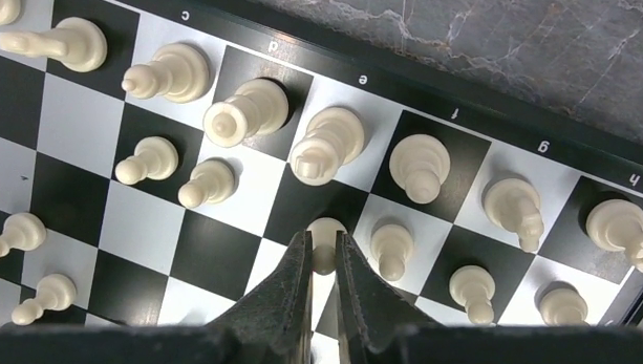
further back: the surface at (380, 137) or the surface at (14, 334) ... surface at (380, 137)
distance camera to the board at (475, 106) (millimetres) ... 147
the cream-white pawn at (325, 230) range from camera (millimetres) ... 159
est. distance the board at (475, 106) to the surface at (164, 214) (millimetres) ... 121
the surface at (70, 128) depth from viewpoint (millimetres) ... 172
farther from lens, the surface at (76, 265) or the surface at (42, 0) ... surface at (76, 265)
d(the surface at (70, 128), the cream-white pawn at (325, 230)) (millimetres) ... 104
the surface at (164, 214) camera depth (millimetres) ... 176
